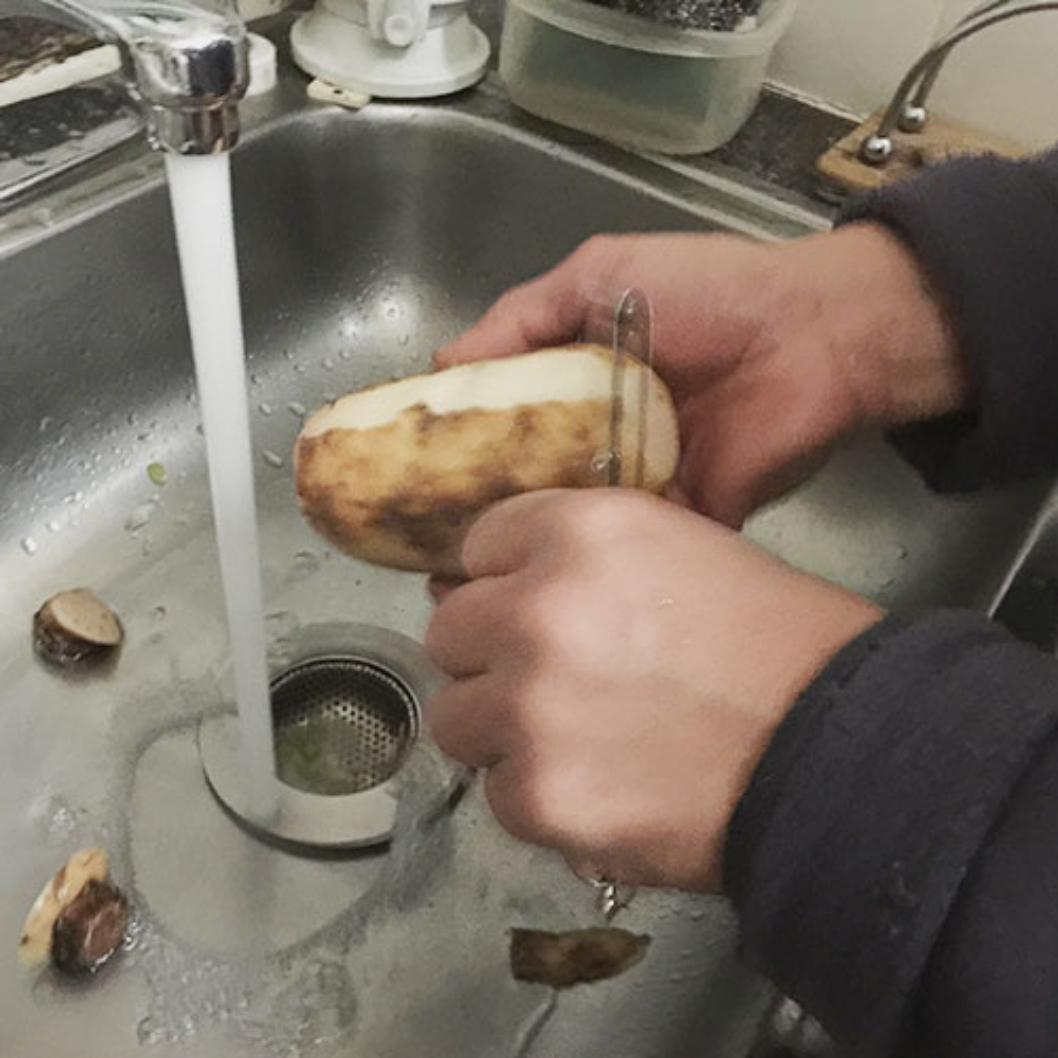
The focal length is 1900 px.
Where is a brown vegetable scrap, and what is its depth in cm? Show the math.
Location: (574, 955)
Edge pixels: (511, 959), (646, 951)
Apparent size = sqrt((646 - 511)^2 + (959 - 951)^2) = 135 px
True size ≈ 5.3 cm
Distance = focal length * true size / apparent size = 1900 * 5.3 / 135 = 74.6 cm
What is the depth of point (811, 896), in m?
0.530
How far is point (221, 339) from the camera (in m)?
0.627
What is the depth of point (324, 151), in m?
0.907
